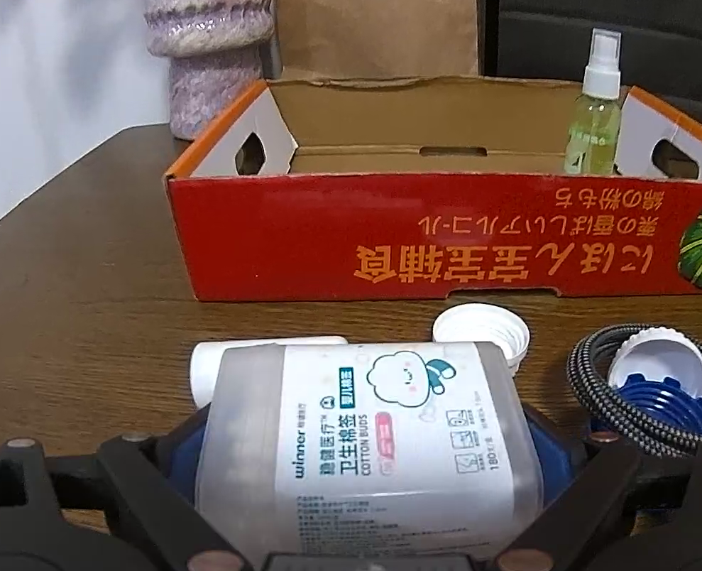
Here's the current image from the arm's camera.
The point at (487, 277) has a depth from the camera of 25.5 cm.
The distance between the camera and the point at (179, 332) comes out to 25.5 cm.
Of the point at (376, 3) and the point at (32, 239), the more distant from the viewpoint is the point at (376, 3).
